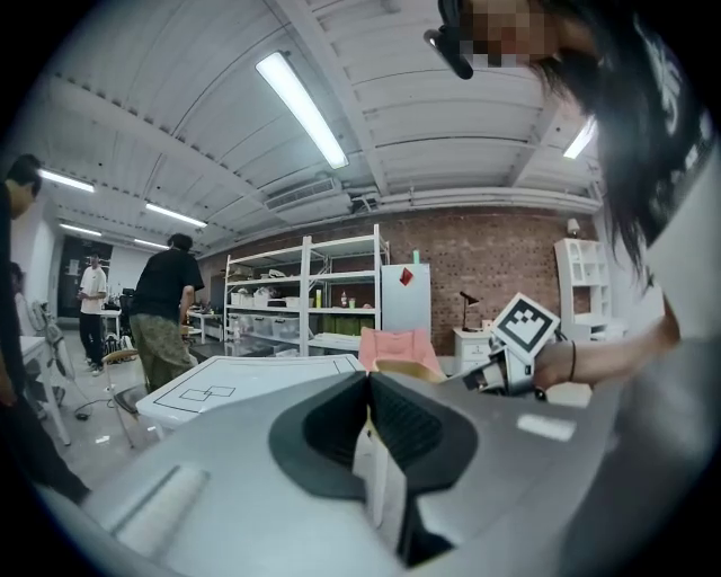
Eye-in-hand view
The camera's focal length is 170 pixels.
Q: How far away from the viewer does the table @ [248, 378] sit?
A: Approximately 1.9 feet.
Q: If you stretched a string from the table @ [248, 378] straight to point [290, 246], how long would it be?
A: Approximately 10.3 feet.
Q: Give the depth of point [363, 317] relative to the camera.
A: Approximately 7.4 feet.
Q: From this vantage point, how far off is point [309, 230]?
A: Approximately 10.3 feet.
Q: Please report the distance between the lens and point [290, 246].
A: Approximately 10.7 feet.
